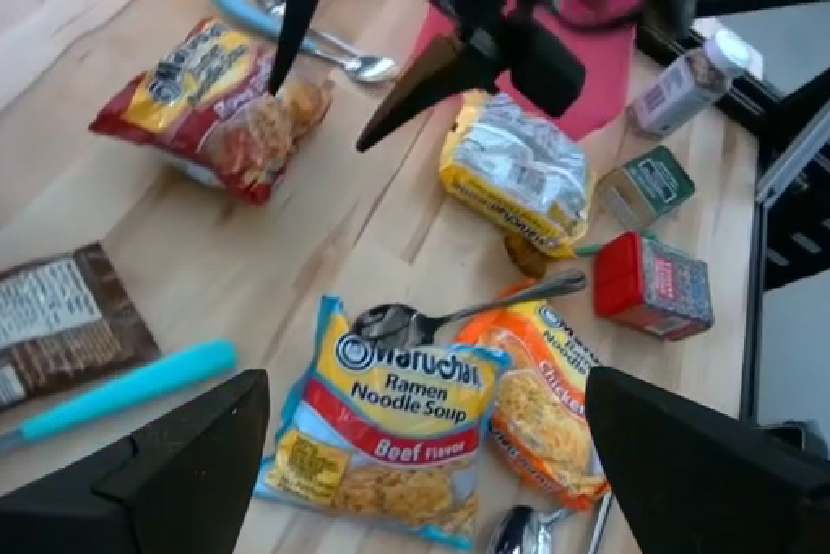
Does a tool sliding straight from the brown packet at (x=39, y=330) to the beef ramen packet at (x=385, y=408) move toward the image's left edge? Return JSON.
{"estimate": "no"}
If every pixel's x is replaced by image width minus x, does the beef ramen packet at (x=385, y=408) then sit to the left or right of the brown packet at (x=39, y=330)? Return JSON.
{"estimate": "left"}
